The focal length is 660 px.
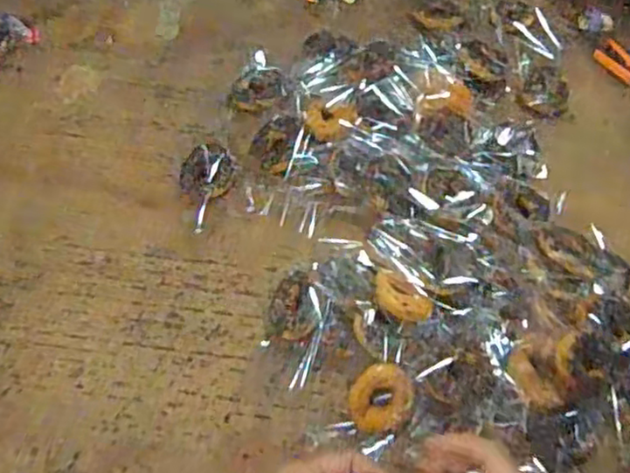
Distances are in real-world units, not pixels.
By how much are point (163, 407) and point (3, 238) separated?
1.173 feet

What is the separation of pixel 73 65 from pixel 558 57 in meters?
0.84

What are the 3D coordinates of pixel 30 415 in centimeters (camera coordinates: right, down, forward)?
(-36.5, 22.6, 90.0)

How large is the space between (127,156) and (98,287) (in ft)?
0.74

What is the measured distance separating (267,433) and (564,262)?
0.45 m

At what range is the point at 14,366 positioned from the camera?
0.92m

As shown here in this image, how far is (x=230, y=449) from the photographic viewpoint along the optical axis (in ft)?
2.85

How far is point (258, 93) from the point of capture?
1.09m

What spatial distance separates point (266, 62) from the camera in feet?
3.64

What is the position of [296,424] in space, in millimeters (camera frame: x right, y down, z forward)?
(-22, 234, 875)

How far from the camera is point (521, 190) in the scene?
94.9 centimetres

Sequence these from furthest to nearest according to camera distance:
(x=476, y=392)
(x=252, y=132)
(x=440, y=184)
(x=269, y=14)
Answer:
1. (x=269, y=14)
2. (x=252, y=132)
3. (x=440, y=184)
4. (x=476, y=392)

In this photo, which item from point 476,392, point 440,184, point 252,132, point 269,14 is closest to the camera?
point 476,392

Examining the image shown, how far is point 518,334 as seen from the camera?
0.86 metres

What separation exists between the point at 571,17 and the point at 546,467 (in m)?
0.77

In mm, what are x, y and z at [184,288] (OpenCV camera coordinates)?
(-183, 71, 961)

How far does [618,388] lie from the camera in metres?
0.84

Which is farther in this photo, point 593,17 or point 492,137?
point 593,17

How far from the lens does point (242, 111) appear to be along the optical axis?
3.532ft

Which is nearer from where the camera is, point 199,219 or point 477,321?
point 477,321

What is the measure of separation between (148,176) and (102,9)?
36.2cm

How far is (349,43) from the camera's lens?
111.9 cm

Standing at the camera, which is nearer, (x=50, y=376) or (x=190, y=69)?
(x=50, y=376)
